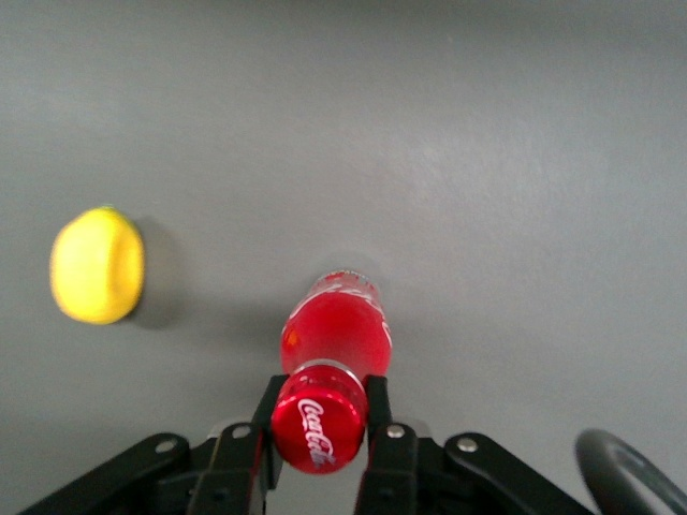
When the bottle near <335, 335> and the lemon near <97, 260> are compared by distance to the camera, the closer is the bottle.
